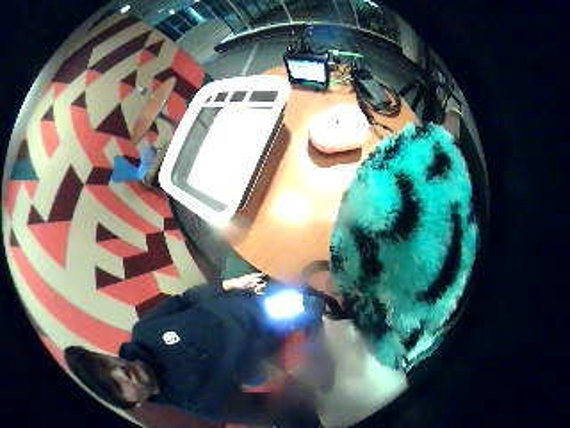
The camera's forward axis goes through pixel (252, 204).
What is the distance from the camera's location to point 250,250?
363mm

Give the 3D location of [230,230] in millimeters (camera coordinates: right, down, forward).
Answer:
(-63, 76, 390)

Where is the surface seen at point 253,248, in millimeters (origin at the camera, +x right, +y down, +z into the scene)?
(3, 118, 359)

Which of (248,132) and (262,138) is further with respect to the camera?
(248,132)

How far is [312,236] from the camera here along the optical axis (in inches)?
12.04

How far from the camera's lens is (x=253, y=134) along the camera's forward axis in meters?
0.365

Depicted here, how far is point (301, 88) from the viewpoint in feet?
1.119

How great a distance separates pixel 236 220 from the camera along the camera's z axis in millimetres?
386

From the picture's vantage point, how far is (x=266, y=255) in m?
0.345

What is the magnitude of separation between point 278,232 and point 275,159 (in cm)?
19.4

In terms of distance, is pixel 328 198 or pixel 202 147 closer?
pixel 328 198

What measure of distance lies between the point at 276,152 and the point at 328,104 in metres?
0.219

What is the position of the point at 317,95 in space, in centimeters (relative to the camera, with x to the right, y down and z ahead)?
(19.8, -33.4, 32.3)

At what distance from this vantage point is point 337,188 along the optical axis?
294mm

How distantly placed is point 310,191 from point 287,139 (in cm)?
15.8

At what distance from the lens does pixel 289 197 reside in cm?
33.8

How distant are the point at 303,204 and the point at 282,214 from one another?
0.193 feet

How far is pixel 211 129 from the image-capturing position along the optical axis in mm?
423

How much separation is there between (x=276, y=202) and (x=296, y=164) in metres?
0.109

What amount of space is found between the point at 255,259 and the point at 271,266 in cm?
4.7
